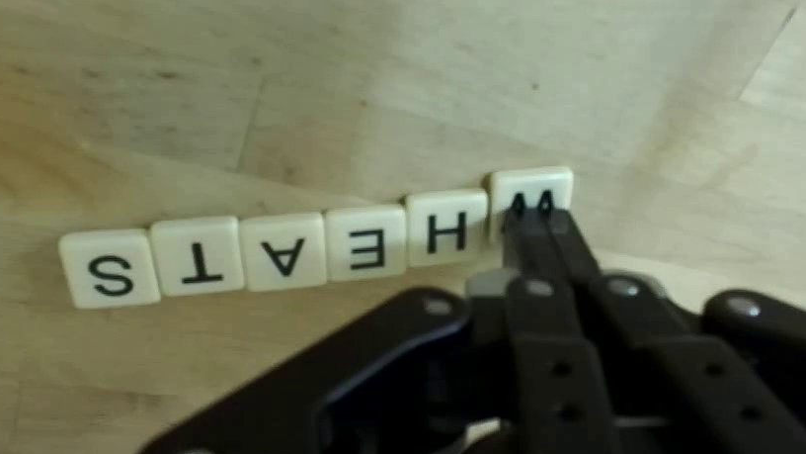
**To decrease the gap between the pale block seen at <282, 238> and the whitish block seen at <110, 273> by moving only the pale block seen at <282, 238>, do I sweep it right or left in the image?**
left

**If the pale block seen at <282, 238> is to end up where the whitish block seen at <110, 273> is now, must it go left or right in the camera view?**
left

